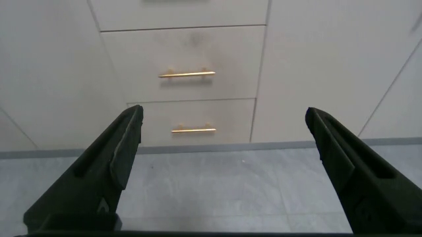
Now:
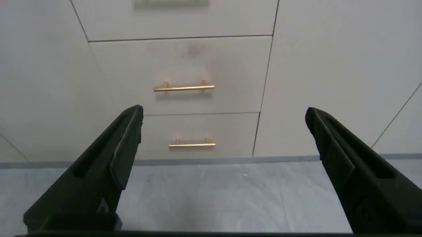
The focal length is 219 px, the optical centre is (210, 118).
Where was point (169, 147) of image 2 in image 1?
[171, 132]
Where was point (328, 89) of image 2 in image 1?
[318, 76]
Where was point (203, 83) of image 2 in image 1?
[203, 70]
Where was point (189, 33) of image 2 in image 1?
[191, 22]
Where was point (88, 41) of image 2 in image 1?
[100, 31]
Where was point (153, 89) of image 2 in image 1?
[158, 76]
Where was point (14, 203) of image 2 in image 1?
[25, 189]
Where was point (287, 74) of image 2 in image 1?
[281, 61]
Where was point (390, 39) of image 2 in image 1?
[372, 28]
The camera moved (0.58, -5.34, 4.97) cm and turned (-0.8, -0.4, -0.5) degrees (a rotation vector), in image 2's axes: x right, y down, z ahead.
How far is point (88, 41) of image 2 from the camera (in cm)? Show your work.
Same point in image 1: (100, 31)
Lens distortion: small
Corrected for the turn = (100, 31) rotated by (0.8, 0.4, 0.5) degrees = (102, 27)
Disparity in x = 102 - 88 = 14 px
Pixels from centre = 102 - 210 = -108 px
Depth = (focal length × move right - pixels from centre × move ahead) / disparity = (219 × 0.58 - (-108) × 4.97) / 14 = (127.02 - (-536.76)) / 14 = 663.78 / 14 = 47.4 cm
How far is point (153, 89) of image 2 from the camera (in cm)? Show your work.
Same point in image 1: (158, 76)
Lens distortion: small
Corrected for the turn = (158, 76) rotated by (0.8, 0.4, 0.5) degrees = (160, 72)
Disparity in y = 72 - 89 = -17 px
Pixels from centre = 72 - 118 = -46 px
Depth = (focal length × move down - pixels from centre × move ahead) / disparity = (219 × (-5.34) - (-46) × 4.97) / (-17) = (-1169.46 - (-228.62)) / (-17) = -940.84 / (-17) = 55.3 cm
